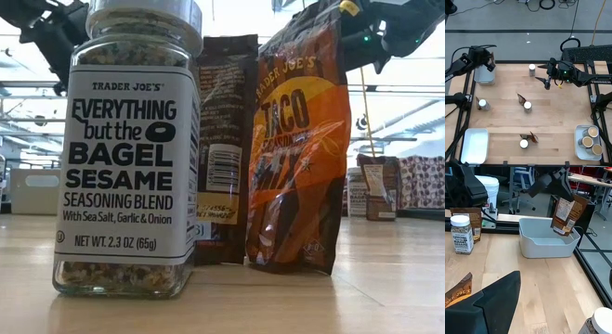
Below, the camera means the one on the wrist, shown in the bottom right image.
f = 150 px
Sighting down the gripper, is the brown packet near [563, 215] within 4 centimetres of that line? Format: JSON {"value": true}
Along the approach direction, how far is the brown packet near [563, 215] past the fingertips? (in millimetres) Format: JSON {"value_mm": 355}
